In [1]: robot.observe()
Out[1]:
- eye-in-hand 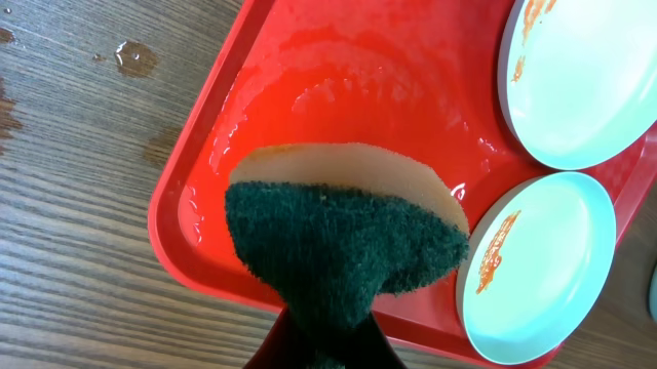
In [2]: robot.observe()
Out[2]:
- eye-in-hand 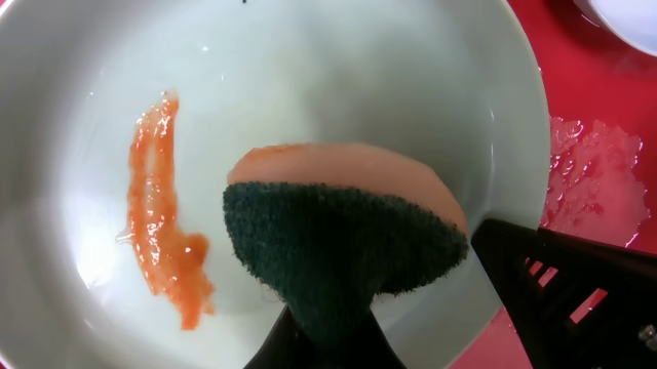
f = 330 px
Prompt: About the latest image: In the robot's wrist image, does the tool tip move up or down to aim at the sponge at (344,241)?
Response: up

